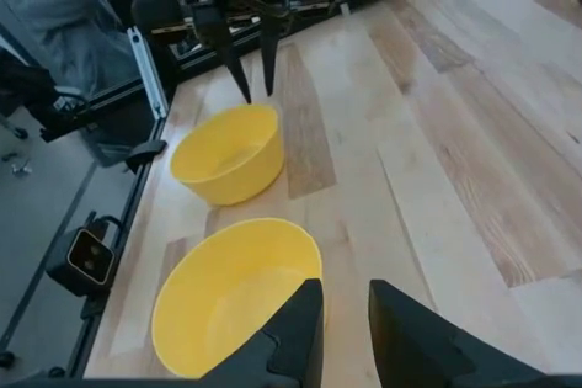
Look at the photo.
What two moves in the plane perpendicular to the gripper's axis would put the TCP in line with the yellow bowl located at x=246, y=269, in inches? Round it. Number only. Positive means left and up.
[2, -3]

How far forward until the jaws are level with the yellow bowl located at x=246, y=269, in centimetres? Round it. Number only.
18

